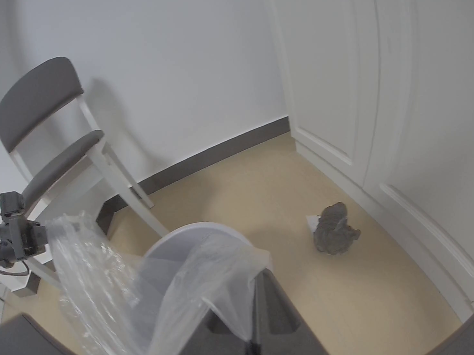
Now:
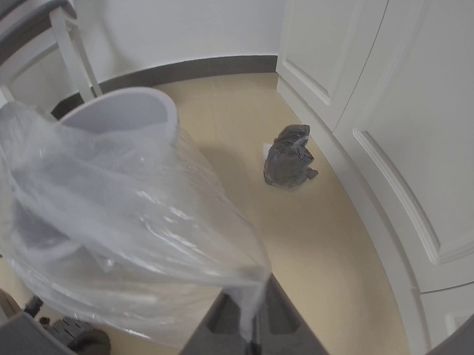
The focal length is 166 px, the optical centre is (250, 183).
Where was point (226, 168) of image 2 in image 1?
[280, 246]
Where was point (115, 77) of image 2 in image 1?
[152, 175]
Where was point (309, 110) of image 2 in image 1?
[334, 169]
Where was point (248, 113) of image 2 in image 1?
[282, 185]
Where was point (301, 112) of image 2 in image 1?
[327, 170]
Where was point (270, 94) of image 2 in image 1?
[292, 157]
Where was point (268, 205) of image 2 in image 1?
[326, 270]
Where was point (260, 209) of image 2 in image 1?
[320, 276]
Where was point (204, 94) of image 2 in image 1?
[236, 175]
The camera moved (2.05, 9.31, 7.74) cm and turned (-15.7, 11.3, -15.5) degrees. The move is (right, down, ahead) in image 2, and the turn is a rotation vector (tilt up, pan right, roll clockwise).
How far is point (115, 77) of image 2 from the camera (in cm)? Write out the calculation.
In image 1: (152, 175)
Lens distortion: too large to triangulate
Depth ≈ 55.3 cm
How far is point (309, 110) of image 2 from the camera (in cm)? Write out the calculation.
In image 1: (334, 169)
Lens distortion: too large to triangulate
Depth ≈ 47.1 cm
